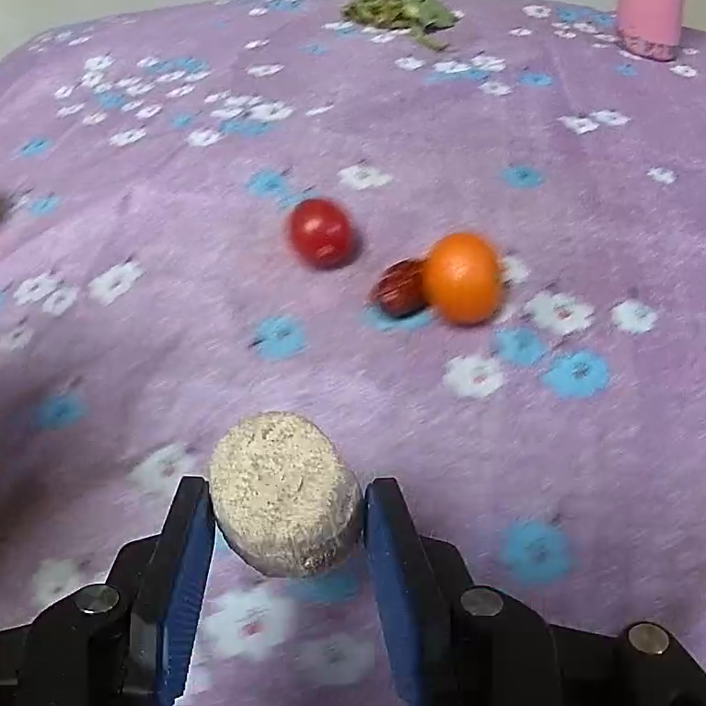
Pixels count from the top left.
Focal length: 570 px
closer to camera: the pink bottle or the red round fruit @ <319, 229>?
the red round fruit
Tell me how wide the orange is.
29 millimetres
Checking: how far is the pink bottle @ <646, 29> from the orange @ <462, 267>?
414 millimetres
